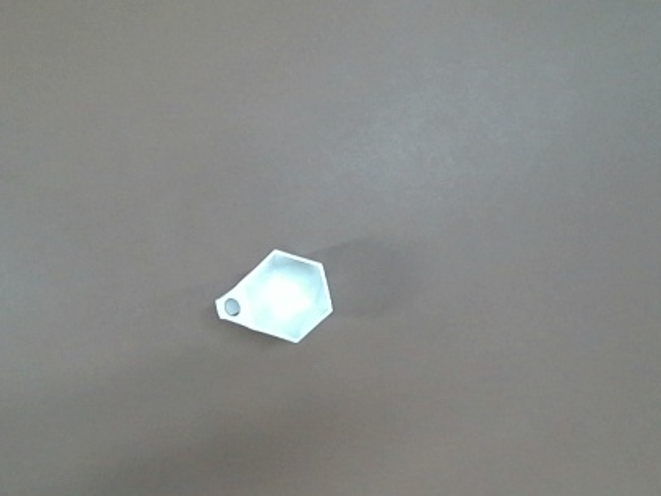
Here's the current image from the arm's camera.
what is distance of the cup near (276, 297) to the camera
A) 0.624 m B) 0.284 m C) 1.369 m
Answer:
A
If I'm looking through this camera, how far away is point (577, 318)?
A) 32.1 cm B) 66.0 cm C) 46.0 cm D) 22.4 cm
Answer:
B
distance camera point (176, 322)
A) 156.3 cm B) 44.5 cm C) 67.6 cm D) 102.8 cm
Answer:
C
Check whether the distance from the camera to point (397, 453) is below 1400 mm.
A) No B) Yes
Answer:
B
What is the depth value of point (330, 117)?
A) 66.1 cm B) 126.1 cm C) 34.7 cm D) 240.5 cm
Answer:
A
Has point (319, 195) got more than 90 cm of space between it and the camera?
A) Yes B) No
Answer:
B
